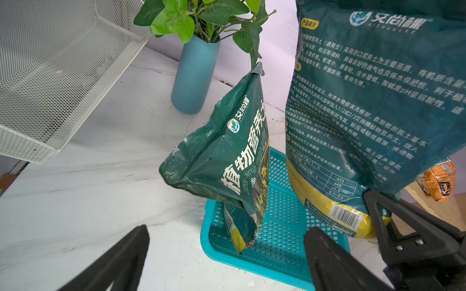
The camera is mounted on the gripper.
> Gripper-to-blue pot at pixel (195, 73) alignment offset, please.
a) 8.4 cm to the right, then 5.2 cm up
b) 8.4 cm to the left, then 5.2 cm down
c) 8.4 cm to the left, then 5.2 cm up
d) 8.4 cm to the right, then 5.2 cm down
c)
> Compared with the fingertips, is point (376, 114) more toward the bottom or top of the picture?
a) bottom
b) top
b)
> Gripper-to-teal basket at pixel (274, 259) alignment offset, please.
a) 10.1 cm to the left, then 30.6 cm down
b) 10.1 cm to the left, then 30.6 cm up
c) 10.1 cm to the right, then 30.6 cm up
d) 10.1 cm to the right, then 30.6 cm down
d)
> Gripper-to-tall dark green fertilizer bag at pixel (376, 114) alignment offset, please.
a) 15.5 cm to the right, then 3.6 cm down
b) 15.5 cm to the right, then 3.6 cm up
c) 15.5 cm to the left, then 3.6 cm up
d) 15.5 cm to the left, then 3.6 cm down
b)
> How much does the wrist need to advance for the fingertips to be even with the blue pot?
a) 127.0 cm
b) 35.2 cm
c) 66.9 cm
b)
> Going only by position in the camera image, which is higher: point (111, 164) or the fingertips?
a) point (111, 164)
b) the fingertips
a)
